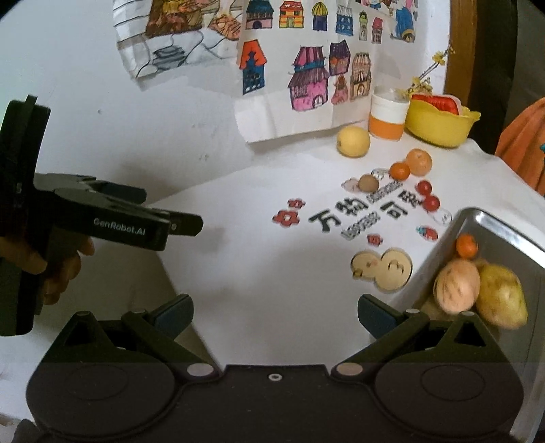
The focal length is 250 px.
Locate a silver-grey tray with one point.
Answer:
(511, 235)

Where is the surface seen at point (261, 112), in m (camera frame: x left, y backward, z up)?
(0.020, -0.347, 0.180)

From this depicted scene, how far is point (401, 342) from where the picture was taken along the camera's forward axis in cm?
6.5

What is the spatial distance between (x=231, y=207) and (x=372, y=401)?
29.7cm

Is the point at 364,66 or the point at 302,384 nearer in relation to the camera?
the point at 302,384

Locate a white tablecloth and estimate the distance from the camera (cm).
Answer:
(273, 273), 24.5 cm

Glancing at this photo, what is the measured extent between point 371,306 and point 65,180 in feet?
0.835

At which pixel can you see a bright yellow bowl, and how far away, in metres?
[439,128], 0.426 metres

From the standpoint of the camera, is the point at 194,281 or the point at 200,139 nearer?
the point at 194,281

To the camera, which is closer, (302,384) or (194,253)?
(302,384)

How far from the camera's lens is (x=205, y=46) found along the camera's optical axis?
24.8 cm

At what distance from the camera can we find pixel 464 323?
6.6 cm

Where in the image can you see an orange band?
(386, 129)

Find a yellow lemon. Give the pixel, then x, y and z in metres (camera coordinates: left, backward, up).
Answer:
(353, 140), at (-0.131, -0.389, 0.155)

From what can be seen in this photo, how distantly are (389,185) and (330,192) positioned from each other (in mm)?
98

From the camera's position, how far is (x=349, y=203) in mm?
323

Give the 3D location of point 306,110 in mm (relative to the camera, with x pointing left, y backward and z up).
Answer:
(-52, -385, 205)

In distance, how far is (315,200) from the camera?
1.077 feet

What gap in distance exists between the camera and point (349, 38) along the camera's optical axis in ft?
1.098

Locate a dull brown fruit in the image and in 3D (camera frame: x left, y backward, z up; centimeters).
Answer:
(368, 183), at (-12.8, -32.9, 7.0)

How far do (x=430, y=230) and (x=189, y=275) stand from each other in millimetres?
290

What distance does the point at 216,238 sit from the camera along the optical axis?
0.281 meters

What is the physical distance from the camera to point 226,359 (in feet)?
0.597
